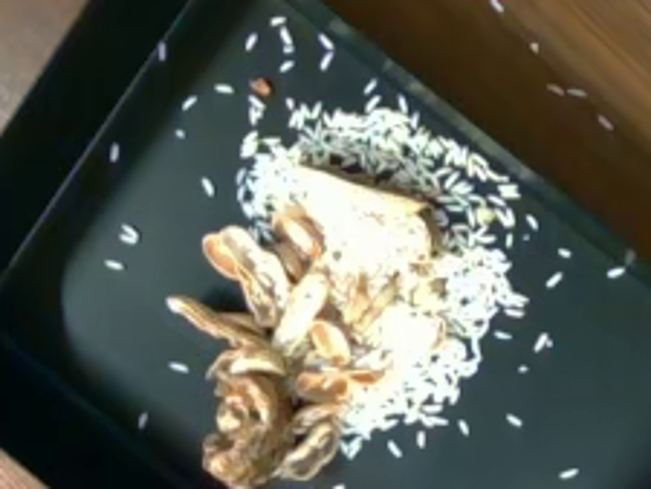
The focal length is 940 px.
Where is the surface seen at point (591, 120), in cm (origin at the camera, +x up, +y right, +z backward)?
(4.3, 9.2, -31.4)

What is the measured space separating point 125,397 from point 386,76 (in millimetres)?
155

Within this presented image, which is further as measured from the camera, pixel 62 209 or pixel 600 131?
pixel 62 209

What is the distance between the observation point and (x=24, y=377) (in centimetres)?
37.4

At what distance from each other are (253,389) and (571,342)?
0.366ft

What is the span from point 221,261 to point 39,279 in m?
0.07

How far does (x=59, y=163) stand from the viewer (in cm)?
35.7

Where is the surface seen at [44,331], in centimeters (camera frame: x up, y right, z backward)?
(-3.3, -10.3, -37.3)

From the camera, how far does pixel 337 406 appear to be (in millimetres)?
337

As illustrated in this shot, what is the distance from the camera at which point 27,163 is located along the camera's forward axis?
34.5cm

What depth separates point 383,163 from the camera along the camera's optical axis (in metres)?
0.33

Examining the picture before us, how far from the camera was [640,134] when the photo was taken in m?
0.31

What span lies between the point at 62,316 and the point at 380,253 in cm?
12.8

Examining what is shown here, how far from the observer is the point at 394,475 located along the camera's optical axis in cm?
34.1

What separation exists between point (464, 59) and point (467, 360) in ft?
0.35

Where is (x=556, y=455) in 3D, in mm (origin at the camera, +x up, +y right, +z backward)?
(-75, 83, -325)

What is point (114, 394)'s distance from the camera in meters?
0.37

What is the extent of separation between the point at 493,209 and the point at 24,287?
0.587ft

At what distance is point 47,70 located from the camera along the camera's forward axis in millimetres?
325
